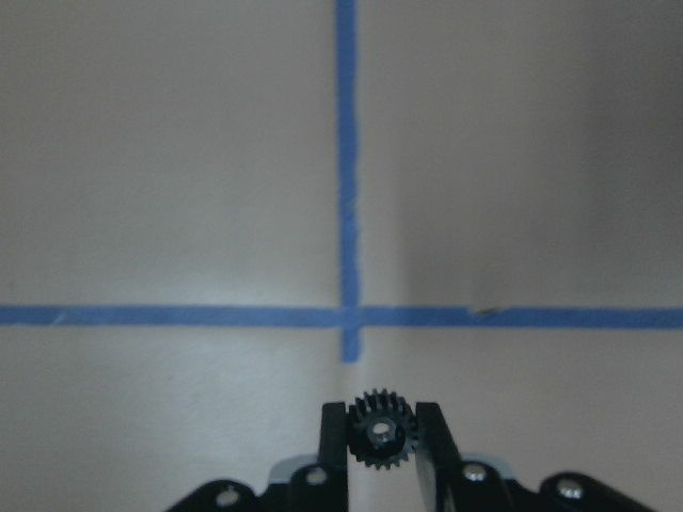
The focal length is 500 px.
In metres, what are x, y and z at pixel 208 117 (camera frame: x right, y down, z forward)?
(-0.064, -0.065, 0.234)

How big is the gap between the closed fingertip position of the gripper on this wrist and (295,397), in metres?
0.088

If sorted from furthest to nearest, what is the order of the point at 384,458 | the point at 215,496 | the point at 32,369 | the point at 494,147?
the point at 32,369 > the point at 494,147 > the point at 384,458 > the point at 215,496

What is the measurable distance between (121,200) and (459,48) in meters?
0.174

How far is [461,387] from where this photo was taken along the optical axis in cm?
23.4

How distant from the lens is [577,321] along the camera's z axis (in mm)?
229

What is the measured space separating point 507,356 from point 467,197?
0.076 meters

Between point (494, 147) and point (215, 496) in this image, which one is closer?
point (215, 496)

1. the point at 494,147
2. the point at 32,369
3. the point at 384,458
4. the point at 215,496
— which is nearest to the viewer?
the point at 215,496

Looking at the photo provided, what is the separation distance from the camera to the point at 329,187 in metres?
0.232

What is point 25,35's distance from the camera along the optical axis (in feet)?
0.780

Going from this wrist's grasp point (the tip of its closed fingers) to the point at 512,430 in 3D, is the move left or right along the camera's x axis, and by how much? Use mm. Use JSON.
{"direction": "right", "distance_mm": 68}

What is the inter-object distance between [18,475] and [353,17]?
281 mm

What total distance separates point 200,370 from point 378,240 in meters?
0.107

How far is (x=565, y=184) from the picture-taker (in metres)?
0.226

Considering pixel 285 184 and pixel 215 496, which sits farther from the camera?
pixel 285 184

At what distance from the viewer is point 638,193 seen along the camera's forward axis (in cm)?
22.5

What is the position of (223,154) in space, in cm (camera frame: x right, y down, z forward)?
(-5.7, -4.8, 23.5)

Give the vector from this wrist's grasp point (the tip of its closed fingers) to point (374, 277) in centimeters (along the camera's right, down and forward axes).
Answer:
(0.2, -4.7, 7.3)

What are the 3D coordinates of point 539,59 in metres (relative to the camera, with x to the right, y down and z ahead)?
(0.088, -0.089, 0.223)

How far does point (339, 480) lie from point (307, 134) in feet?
0.527

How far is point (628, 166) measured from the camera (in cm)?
22.4

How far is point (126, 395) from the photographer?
0.805 feet

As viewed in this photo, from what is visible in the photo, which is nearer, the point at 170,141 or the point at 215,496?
the point at 215,496

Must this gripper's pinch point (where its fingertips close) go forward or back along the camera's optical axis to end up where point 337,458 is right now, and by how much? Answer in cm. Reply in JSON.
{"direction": "back", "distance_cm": 3.6}

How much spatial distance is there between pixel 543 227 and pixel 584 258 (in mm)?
23

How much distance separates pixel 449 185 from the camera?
229mm
